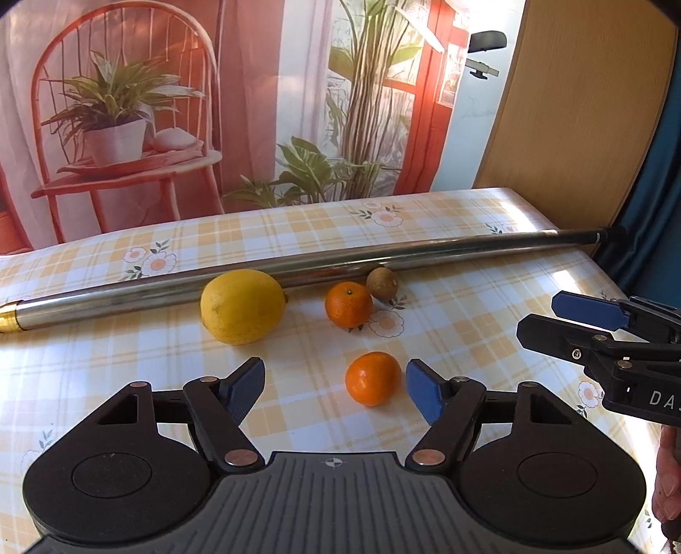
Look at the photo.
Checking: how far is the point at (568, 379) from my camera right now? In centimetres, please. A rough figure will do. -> 24
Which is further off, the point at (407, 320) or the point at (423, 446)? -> point at (407, 320)
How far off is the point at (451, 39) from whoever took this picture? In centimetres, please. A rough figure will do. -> 48
